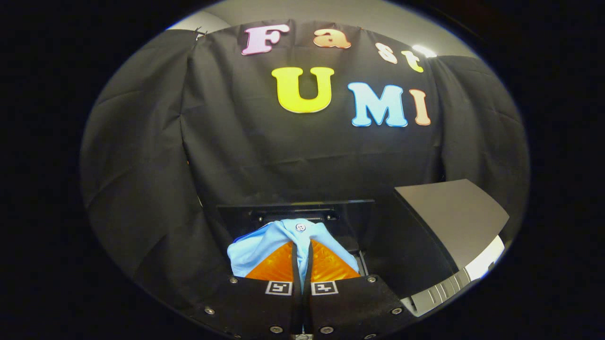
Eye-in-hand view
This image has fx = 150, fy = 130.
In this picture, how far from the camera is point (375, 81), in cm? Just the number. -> 68.2
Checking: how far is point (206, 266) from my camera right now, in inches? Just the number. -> 21.8
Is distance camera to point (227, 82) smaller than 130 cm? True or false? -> true
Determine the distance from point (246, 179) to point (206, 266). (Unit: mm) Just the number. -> 615
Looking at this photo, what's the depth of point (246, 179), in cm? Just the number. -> 76.2
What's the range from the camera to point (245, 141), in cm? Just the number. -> 70.5
